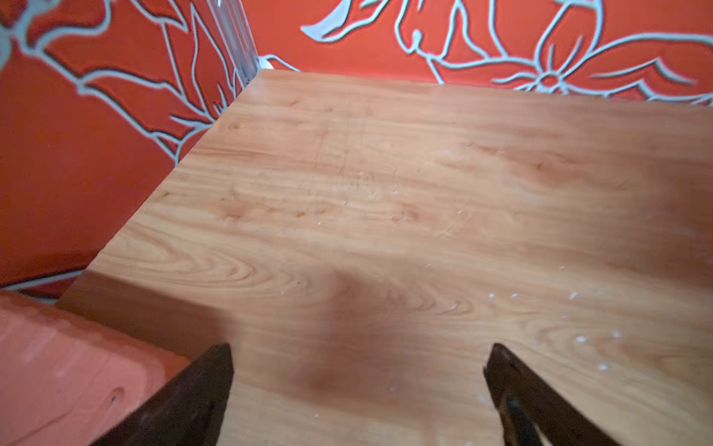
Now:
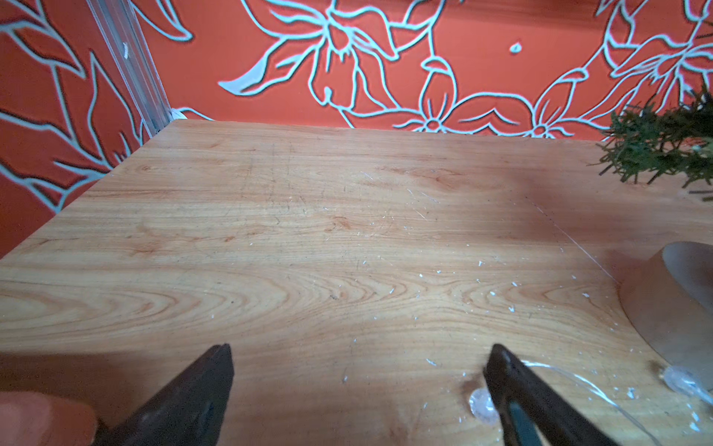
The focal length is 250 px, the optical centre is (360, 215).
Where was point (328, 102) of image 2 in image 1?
[415, 49]
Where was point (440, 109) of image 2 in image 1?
[566, 59]
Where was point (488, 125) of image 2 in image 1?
[638, 83]
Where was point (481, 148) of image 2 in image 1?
[617, 122]
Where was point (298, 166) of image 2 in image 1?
[372, 133]
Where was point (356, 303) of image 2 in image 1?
[413, 311]
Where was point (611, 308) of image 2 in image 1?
out of view
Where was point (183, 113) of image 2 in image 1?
[269, 61]
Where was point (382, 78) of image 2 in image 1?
[490, 16]
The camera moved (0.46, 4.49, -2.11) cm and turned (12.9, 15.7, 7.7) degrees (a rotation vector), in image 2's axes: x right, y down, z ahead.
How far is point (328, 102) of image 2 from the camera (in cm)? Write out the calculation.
Match in image 1: (415, 49)
Lens distortion: small, but non-square pixels can throw off triangulation
Depth ≈ 44.4 cm
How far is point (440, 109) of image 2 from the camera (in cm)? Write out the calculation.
Match in image 1: (566, 59)
Lens distortion: small, but non-square pixels can throw off triangulation
Depth ≈ 48.1 cm
